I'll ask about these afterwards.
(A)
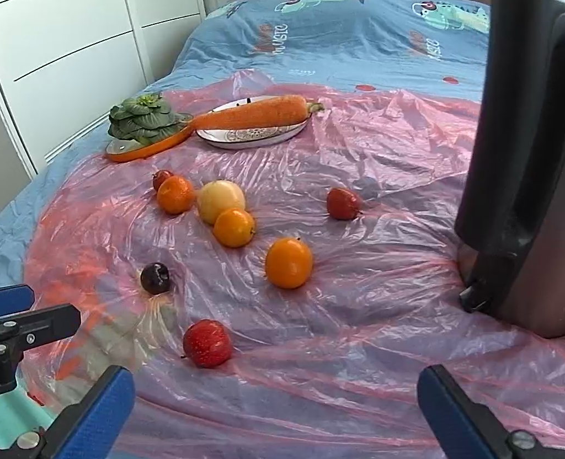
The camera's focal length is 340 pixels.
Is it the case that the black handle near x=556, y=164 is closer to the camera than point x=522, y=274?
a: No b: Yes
b
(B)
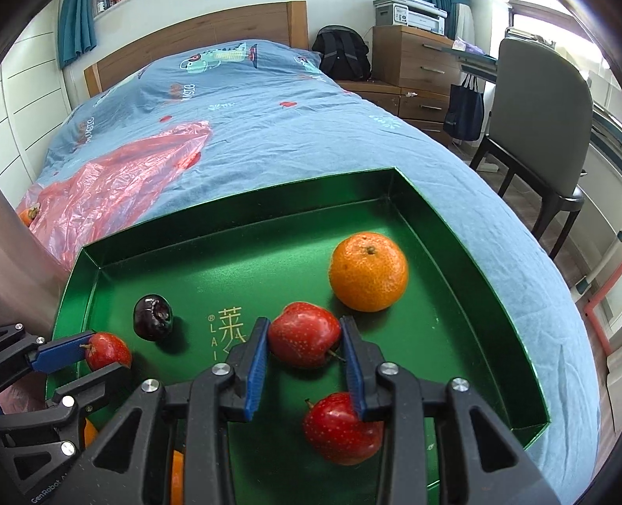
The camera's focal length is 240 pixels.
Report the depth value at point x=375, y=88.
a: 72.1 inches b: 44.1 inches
b
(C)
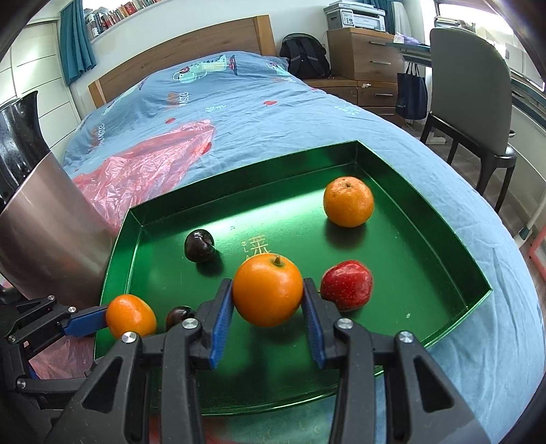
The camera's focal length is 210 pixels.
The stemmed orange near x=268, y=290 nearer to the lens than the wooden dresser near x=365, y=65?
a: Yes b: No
a
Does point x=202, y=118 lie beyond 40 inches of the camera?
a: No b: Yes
a
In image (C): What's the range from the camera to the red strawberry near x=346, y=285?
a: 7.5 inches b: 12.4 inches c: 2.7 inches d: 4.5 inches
d
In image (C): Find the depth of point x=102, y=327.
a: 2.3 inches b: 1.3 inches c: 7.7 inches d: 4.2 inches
d
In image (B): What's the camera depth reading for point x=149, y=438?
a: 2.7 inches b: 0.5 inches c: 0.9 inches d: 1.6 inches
d
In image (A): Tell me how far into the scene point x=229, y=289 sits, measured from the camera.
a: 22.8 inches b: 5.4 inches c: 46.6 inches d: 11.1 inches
d
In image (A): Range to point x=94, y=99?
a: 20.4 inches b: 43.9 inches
b
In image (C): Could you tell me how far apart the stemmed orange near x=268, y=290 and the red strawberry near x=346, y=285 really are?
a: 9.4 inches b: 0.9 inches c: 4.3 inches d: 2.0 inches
d
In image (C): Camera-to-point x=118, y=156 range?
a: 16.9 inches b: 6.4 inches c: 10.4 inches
a
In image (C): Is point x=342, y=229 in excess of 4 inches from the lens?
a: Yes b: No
a
